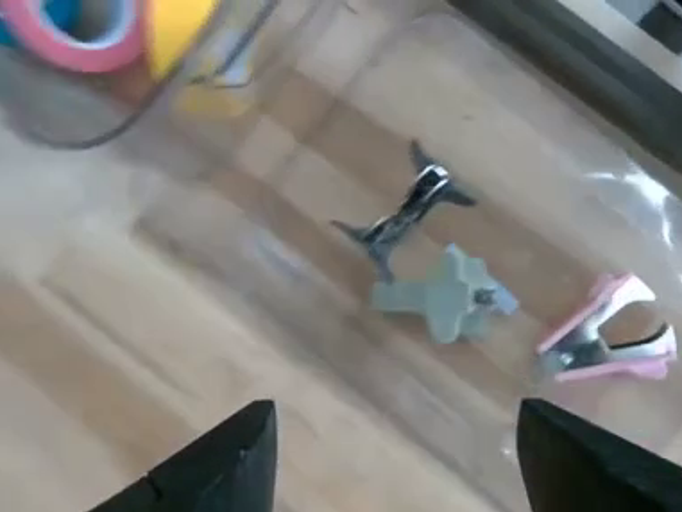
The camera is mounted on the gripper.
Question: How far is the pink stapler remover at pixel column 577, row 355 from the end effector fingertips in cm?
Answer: 19.2 centimetres

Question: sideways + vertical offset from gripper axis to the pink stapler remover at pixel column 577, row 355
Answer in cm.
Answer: right: 9.7 centimetres; down: 5.4 centimetres

